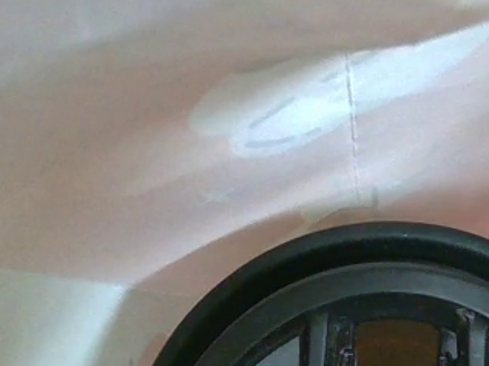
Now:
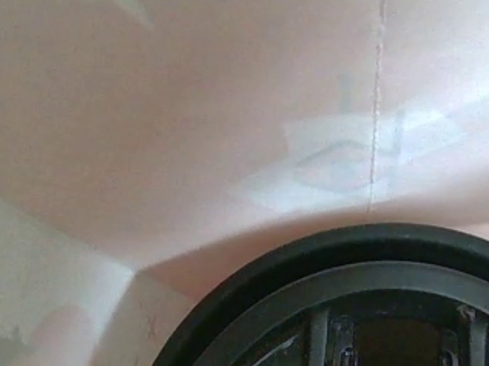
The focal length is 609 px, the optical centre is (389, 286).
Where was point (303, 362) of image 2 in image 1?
moved
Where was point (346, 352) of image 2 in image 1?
moved
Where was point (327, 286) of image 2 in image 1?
moved
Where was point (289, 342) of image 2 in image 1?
moved
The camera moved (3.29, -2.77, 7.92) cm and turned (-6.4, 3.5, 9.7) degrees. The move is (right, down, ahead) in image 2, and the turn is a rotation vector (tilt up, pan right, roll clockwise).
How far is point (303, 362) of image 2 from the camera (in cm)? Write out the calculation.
Same point in image 1: it moved, so can't triangulate
Depth by eye ≈ 8.9 cm
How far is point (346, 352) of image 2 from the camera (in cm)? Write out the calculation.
Same point in image 1: it moved, so can't triangulate
Depth by eye ≈ 9.0 cm
